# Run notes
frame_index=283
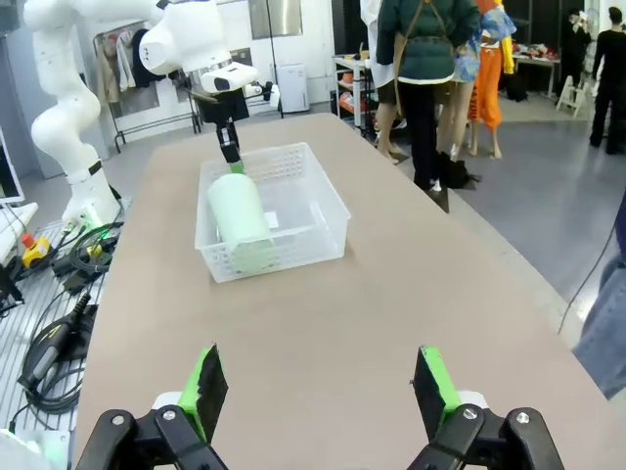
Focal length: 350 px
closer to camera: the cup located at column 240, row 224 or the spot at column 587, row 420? The spot at column 587, row 420.
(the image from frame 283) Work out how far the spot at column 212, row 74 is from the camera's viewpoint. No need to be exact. 0.51 m.
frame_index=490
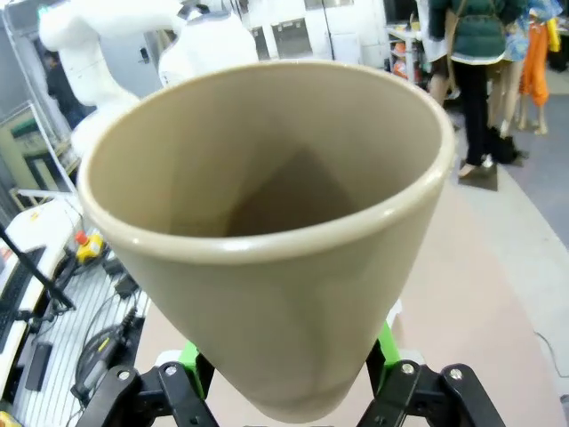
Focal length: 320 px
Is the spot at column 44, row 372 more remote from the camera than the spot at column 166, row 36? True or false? False.
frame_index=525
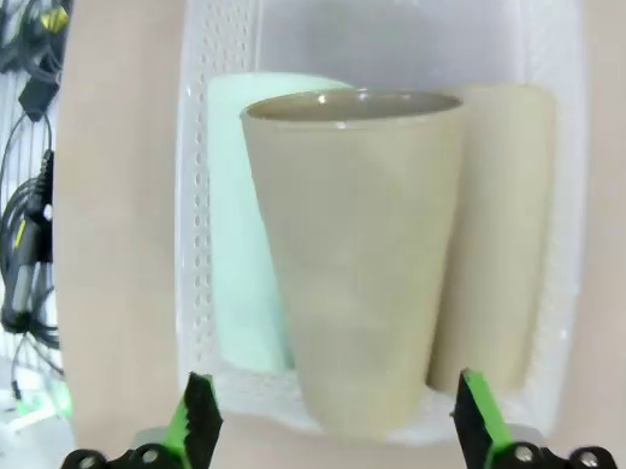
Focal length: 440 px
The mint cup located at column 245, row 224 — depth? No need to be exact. 0.22 m.
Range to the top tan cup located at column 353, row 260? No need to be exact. 0.16 m.
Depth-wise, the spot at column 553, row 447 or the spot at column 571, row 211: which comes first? The spot at column 571, row 211.
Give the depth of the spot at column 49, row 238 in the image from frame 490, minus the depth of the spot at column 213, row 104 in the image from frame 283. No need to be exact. 0.40 m.
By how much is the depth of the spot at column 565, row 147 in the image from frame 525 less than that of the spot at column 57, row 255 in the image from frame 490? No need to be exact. 0.67 m.
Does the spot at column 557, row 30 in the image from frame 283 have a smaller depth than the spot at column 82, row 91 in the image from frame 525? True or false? False.
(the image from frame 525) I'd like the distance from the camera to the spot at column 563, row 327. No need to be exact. 0.19 m.
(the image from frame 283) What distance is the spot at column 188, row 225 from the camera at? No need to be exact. 0.63 m.
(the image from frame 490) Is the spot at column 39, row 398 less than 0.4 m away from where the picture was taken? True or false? False.
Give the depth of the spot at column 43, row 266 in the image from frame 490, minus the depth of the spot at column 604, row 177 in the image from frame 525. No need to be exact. 0.59 m.
